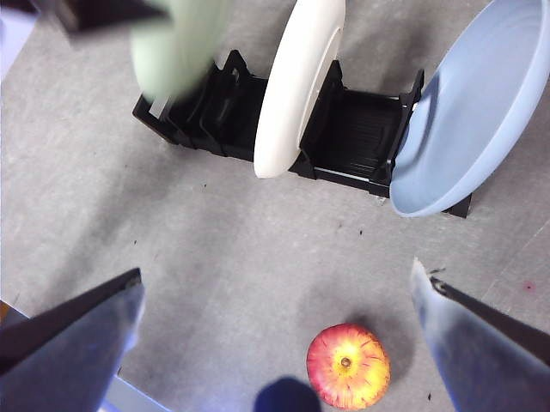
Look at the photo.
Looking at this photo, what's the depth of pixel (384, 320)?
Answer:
From the lens, pixel (384, 320) is about 38.3 cm away.
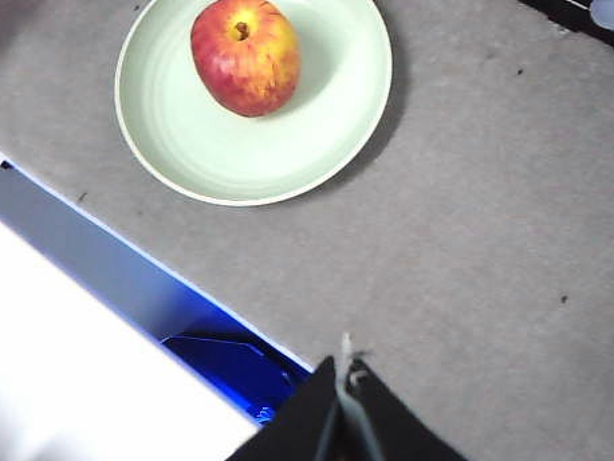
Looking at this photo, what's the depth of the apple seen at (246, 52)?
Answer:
From the lens, the apple seen at (246, 52) is about 39.0 cm away.
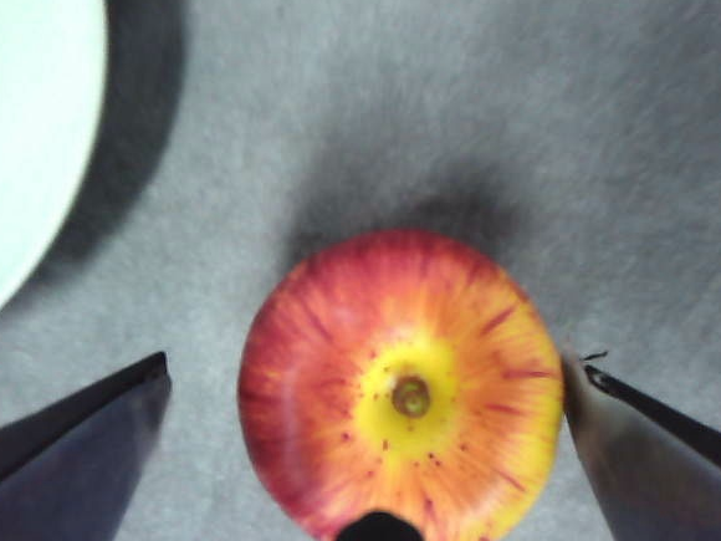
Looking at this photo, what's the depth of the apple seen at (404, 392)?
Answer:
From the lens, the apple seen at (404, 392) is about 10.7 cm away.
